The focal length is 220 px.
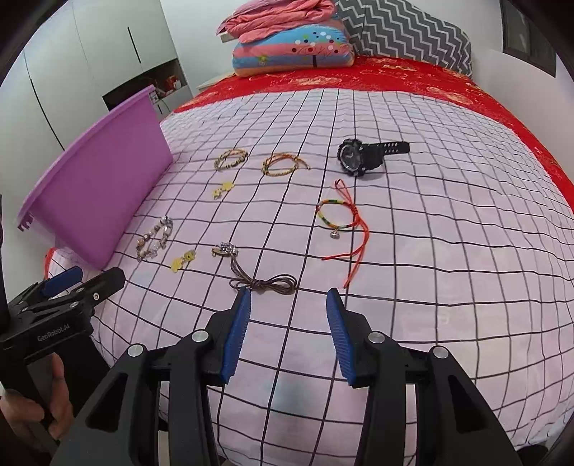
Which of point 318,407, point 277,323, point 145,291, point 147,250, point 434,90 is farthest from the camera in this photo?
point 434,90

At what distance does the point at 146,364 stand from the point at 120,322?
0.797ft

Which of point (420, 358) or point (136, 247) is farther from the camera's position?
point (136, 247)

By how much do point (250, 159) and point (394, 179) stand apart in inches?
9.55

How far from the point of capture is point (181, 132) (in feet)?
1.752

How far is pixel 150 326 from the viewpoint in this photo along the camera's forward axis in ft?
0.689

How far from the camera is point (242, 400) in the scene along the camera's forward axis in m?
0.157

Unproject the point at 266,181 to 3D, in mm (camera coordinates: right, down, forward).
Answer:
(-33, -95, 321)

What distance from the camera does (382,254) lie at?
0.217 meters

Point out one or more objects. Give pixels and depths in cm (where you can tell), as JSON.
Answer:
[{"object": "purple plastic bin", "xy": [97, 183]}, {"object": "black watch", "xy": [362, 156], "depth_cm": 26.9}, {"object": "brown cord necklace", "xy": [258, 285]}, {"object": "red string bracelet", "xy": [341, 222]}]

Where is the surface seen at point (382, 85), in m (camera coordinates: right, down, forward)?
(0.346, -0.587, 0.604)

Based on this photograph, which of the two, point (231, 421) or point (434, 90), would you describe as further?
point (434, 90)

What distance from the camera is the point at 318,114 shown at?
454 millimetres

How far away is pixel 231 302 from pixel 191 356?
0.151m

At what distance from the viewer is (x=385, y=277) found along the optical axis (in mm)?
202

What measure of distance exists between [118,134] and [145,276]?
24.5 centimetres

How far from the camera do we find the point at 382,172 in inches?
11.49

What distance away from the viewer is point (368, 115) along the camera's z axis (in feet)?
1.390
